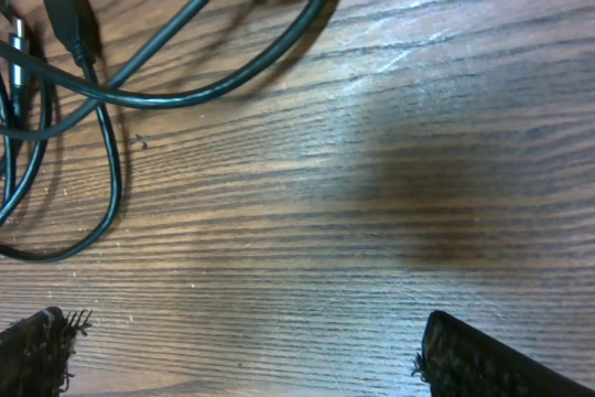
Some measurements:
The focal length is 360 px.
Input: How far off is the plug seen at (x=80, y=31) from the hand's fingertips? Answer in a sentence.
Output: The distance separating the plug seen at (x=80, y=31) from the fingertips is 13.7 cm.
